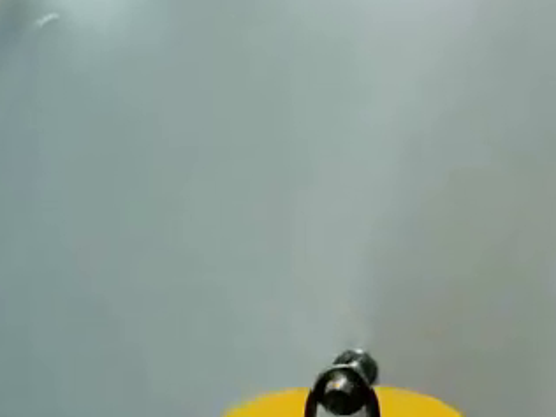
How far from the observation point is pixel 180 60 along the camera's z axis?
0.817 ft

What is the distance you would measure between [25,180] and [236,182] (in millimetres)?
224

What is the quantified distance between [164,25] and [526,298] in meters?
0.311

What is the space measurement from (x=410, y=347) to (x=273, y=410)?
9.1 centimetres

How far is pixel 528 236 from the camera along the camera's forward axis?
14.8 cm

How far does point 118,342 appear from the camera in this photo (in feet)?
0.681

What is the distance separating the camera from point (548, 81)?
16.2 cm

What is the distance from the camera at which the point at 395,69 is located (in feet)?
0.635

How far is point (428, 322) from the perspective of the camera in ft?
0.509

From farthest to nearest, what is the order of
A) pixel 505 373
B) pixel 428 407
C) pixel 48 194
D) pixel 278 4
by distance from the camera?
pixel 48 194
pixel 278 4
pixel 505 373
pixel 428 407

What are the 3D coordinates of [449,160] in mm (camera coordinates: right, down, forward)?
(85, -25, 171)

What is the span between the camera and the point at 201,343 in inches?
7.44

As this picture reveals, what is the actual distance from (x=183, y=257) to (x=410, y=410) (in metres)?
0.153

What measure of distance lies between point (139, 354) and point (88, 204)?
11.1 centimetres

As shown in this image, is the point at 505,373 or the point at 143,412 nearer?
the point at 505,373

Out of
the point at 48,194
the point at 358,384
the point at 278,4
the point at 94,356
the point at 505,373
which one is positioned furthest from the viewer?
the point at 48,194

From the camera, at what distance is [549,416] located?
0.399 feet

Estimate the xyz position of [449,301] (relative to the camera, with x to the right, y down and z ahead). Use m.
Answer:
(0.078, 0.043, 0.154)

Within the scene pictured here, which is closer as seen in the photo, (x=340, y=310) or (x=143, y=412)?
(x=340, y=310)

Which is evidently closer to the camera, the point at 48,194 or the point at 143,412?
the point at 143,412

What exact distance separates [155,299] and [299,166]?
4.42 inches

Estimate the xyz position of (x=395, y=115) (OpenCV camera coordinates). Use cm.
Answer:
(6.1, -5.0, 18.6)

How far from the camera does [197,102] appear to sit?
0.759 feet
